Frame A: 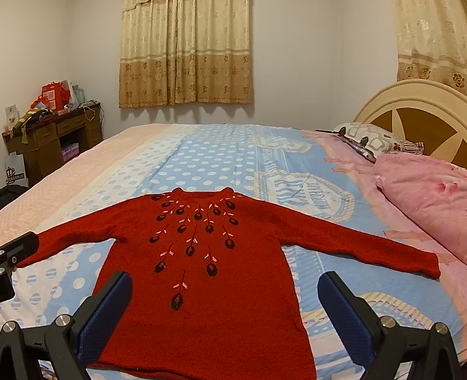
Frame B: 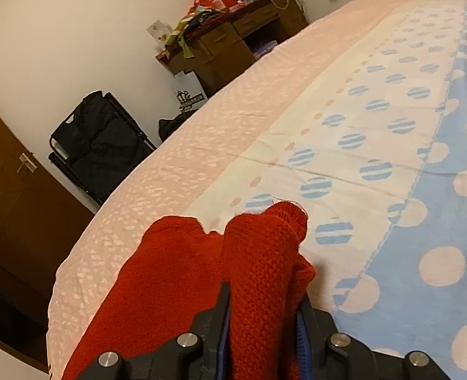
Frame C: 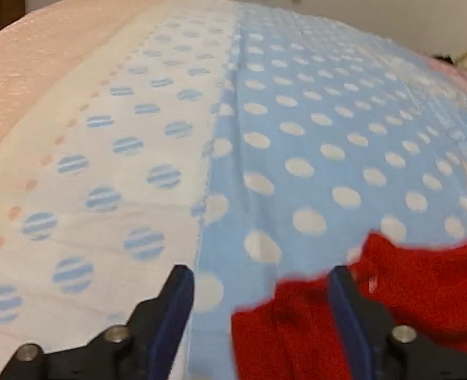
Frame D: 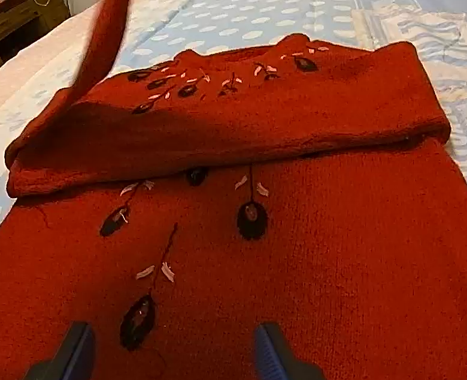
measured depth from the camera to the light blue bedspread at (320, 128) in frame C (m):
0.39
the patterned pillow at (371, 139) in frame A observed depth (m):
1.04
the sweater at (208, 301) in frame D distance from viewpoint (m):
0.19
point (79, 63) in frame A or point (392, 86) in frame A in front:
point (392, 86) in frame A
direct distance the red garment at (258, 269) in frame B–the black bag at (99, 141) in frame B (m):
1.81
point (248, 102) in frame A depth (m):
2.27
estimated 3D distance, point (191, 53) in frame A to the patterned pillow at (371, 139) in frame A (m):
1.92
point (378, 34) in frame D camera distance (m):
0.44
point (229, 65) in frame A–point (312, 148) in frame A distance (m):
1.52
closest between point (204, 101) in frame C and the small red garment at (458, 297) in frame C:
small red garment at (458, 297) in frame C
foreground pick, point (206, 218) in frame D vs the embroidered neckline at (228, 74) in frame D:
point (206, 218) in frame D
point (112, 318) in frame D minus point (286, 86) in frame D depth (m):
-0.16
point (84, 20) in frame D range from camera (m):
1.00
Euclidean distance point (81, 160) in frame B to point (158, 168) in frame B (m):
1.44
